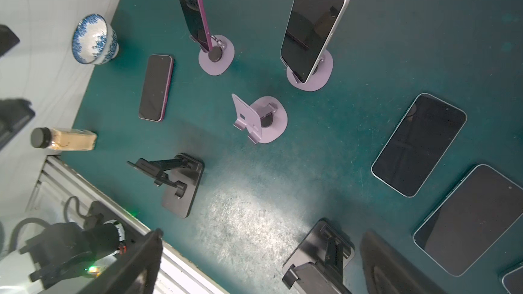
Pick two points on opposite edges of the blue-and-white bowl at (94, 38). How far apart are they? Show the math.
True size ≈ 12.8 cm
Edge pixels: (95, 13), (95, 64)
Apparent size = 64 - 13 = 51 px
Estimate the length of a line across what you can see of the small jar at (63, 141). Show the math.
True size ≈ 4.8 cm
Edge pixels: (63, 151), (64, 129)
Apparent size = √((64 - 63)² + (151 - 129)²) = 22 px
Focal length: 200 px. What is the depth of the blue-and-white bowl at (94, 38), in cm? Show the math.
Distance from the camera = focal length × true size / apparent size = 200 × 12.8 / 51 = 50.2 cm
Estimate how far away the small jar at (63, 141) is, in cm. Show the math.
Distance from the camera = focal length × true size / apparent size = 200 × 4.8 / 22 = 43.6 cm
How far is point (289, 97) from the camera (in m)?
0.397
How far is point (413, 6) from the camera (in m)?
0.351
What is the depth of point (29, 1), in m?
0.439
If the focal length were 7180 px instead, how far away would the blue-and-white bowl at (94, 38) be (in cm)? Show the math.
Distance from the camera = focal length × true size / apparent size = 7180 × 12.8 / 51 = 1802.0 cm
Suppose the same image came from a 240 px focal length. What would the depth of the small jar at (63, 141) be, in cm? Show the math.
Distance from the camera = focal length × true size / apparent size = 240 × 4.8 / 22 = 52.4 cm
